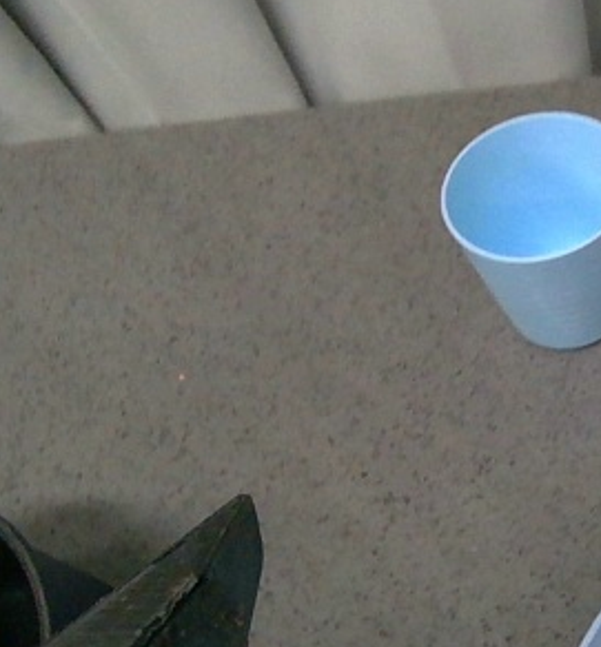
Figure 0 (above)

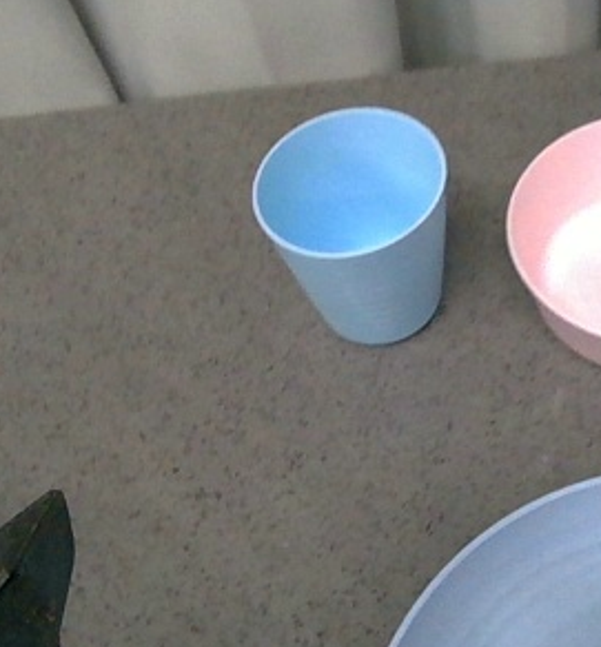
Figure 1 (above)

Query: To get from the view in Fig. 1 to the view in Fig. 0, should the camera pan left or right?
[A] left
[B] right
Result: [A] left
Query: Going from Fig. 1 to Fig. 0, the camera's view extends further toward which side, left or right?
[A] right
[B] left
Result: [B] left
